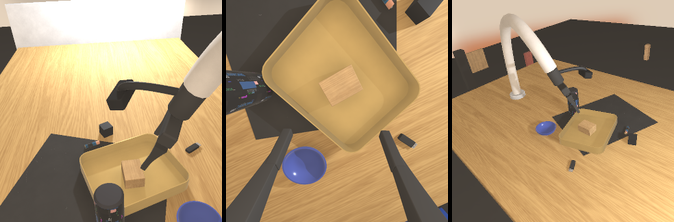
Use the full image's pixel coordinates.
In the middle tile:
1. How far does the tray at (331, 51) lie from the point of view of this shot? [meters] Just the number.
0.222
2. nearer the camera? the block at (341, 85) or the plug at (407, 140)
block
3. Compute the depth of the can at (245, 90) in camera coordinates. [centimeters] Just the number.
14.9
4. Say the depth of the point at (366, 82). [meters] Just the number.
0.241
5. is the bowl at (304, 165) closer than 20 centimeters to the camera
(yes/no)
No.
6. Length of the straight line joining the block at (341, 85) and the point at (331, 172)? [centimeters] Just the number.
21.1
